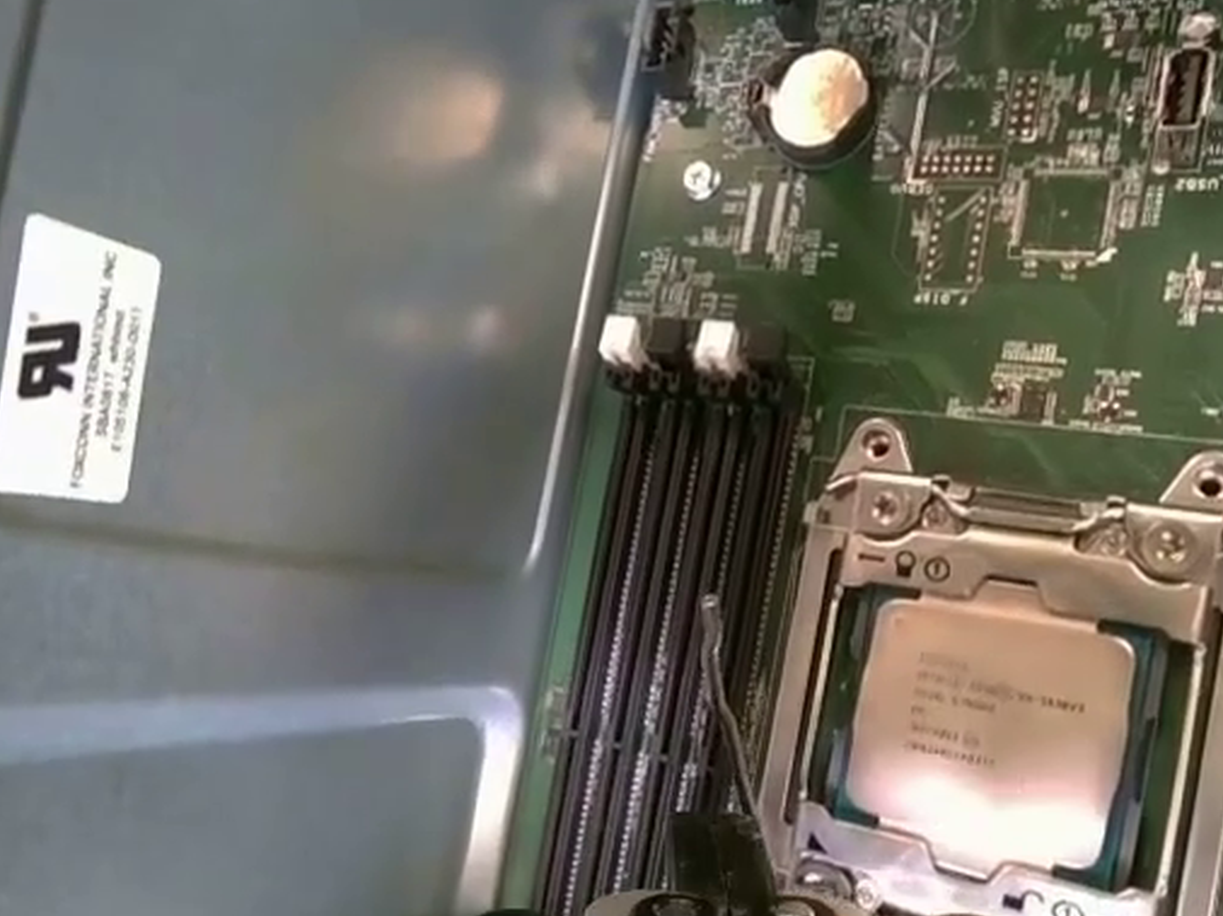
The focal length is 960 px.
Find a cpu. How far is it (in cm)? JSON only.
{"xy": [992, 723], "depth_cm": 15.9}
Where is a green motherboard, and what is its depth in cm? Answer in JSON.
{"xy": [1030, 225], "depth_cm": 17.1}
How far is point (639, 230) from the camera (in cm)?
20.4
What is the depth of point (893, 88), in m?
0.184
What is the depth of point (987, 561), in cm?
16.2
